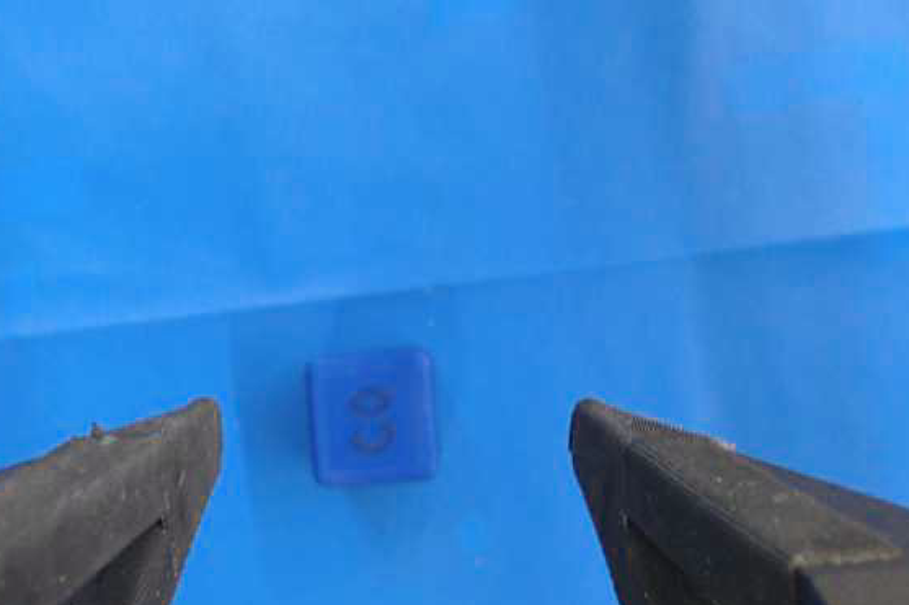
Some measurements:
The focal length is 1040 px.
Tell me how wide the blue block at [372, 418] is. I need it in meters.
0.040 meters

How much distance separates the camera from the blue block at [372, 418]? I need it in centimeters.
32.9 centimeters

